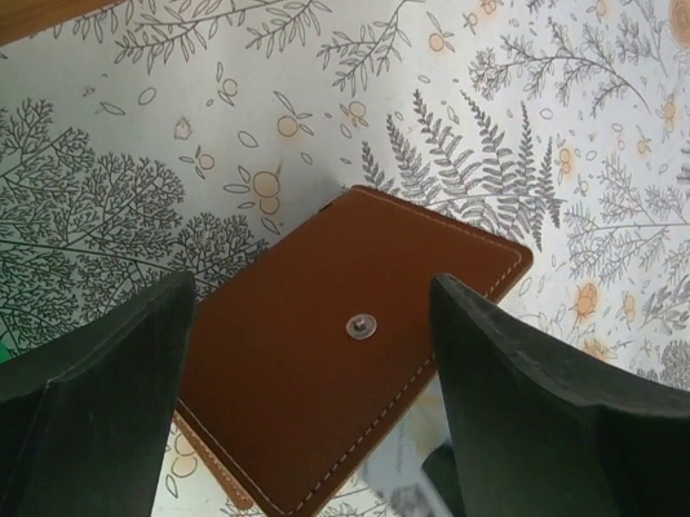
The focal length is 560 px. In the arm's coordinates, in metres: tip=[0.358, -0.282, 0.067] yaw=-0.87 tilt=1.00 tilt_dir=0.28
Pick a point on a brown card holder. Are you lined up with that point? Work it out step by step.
Brown card holder: at (300, 390)
Spot straight below the gripper: (241, 268)
Offset right in the image ≈ -0.005 m (as if seen from straight overhead; perspective puts the point's pixel right of the landing spot)
Offset up in the image ≈ -0.027 m
Image right, in the arm's axes = (cos(yaw), sin(yaw)) = (cos(-0.87), sin(-0.87)) = (0.645, -0.764)
Image up, in the arm's axes = (-sin(yaw), cos(yaw)) = (0.764, 0.645)
Move = offset right × image right + offset up × image up = -0.005 × (0.645, -0.764) + (-0.027) × (0.764, 0.645) = (-0.024, -0.014) m
Goal = tip + move = (0.358, -0.282) + (-0.024, -0.014) = (0.334, -0.296) m
Length of the move = √((-0.024)² + (-0.014)²) = 0.028 m
Lined up (within 0.02 m)? 0.028 ≥ 0.02, so no
